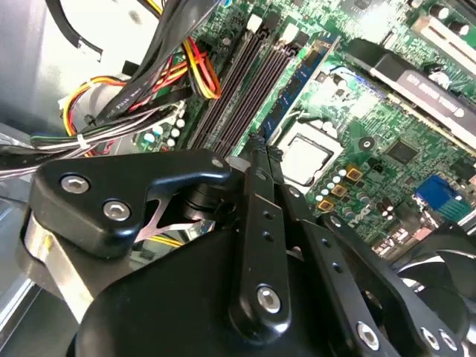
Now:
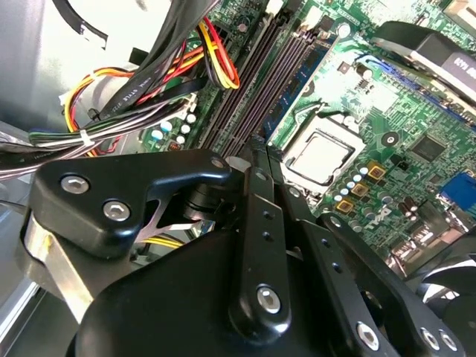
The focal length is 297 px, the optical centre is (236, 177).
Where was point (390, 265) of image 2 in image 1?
hidden
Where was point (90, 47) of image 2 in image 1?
[86, 59]
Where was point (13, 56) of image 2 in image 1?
[15, 63]
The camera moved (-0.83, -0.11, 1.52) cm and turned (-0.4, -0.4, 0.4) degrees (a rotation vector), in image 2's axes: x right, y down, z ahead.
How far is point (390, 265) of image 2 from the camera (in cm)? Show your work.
Same point in image 1: hidden, so can't triangulate
Depth ≈ 26.7 cm
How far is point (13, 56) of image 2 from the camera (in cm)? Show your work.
Same point in image 1: (15, 63)
Lens distortion: small
Without the rotation = (15, 63) rotated by (0.4, 0.4, -0.4) degrees = (17, 63)
Parallax in y = 63 − 56 = 7 px, too small to triangulate
Depth ≈ 19.8 cm
